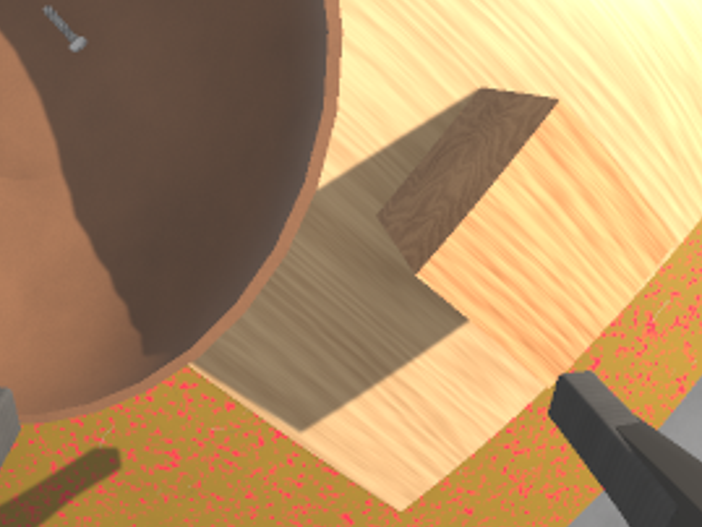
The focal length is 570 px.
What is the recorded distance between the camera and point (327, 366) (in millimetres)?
209

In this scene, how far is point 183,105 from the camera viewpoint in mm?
163

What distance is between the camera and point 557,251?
14.3cm

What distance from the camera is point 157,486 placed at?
8.68 inches

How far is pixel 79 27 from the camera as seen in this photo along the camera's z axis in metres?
0.154

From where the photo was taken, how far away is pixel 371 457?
22.7 cm

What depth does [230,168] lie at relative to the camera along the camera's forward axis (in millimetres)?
155
